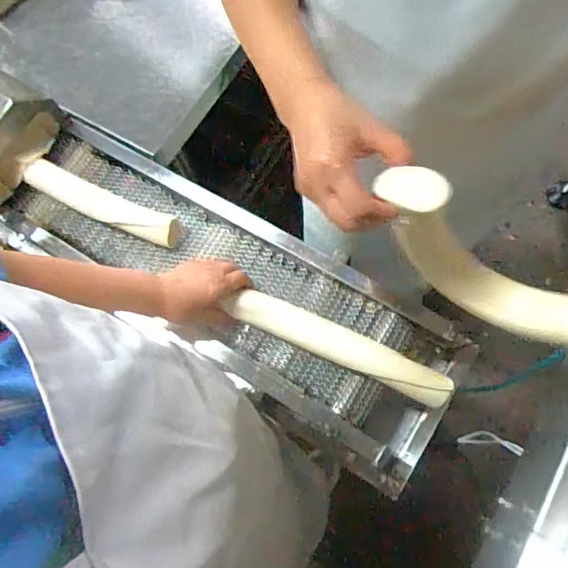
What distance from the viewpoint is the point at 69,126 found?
80.8 cm

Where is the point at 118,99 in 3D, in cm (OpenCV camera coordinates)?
(-28.8, -32.2, 84.2)

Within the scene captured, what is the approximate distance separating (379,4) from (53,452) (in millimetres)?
452

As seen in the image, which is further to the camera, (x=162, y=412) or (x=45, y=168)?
(x=45, y=168)

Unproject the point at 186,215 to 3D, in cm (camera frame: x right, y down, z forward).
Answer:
(-15.0, -10.6, 74.3)

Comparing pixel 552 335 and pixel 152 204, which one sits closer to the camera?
pixel 552 335

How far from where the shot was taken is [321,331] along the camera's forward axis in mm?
636

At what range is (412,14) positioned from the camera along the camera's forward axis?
0.44m

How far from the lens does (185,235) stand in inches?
29.11

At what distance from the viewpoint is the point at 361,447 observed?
0.64 m

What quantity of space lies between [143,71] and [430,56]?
59.3 cm

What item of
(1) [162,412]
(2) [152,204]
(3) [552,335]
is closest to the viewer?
(1) [162,412]

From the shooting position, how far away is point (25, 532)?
0.695 ft

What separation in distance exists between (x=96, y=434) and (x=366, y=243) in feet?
1.85

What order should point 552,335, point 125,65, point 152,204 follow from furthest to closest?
1. point 125,65
2. point 152,204
3. point 552,335

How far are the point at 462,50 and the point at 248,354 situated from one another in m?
0.44

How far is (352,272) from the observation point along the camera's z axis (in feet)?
2.28

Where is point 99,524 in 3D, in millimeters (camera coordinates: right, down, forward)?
(-90, 117, 235)

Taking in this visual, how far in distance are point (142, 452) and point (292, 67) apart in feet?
1.44

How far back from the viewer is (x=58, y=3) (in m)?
0.93

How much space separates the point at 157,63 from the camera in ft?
2.90

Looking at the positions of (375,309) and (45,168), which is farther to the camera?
(45,168)

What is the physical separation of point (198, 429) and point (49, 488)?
0.13 metres
